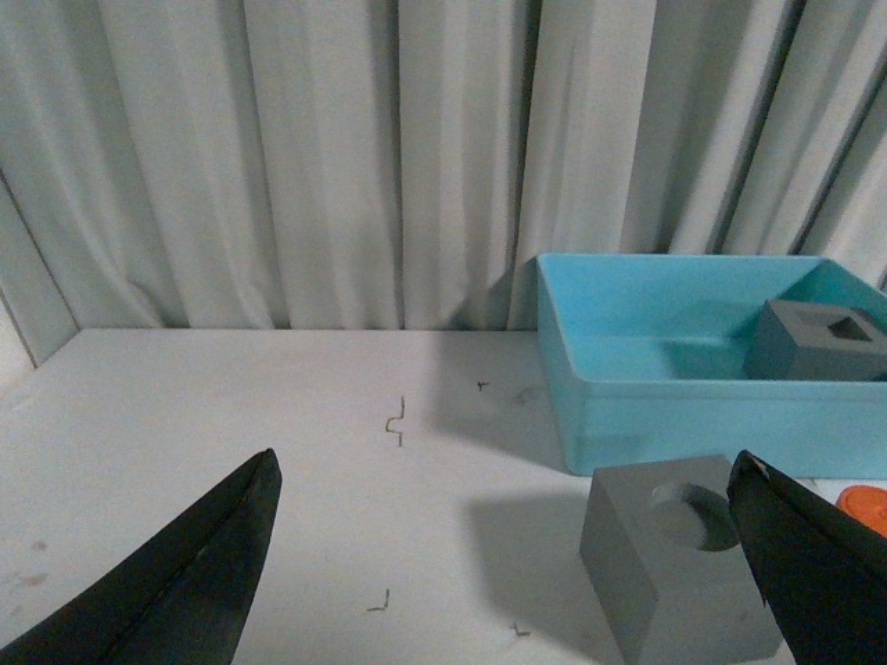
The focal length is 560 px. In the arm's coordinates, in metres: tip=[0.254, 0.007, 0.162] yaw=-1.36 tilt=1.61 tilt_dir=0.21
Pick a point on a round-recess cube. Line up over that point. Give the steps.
Round-recess cube: pixel (679, 568)
Where the gripper would land: below the image
Offset right in the image ≈ 0.118 m
Offset up in the image ≈ 0.119 m
Image right, in the arm's axes = (cos(yaw), sin(yaw)) = (cos(-1.36), sin(-1.36)) = (0.209, -0.978)
Image up, in the arm's axes = (-sin(yaw), cos(yaw)) = (0.978, 0.209)
Move = offset right × image right + offset up × image up = 0.118 × (0.209, -0.978) + 0.119 × (0.978, 0.209) = (0.141, -0.091) m
Target = tip + move = (0.254, 0.007) + (0.141, -0.091) = (0.395, -0.084) m
Length of the move = √(0.141² + (-0.091)²) = 0.168 m
Lined up before moving (within 0.02 m)? 0.168 ≥ 0.02, so no
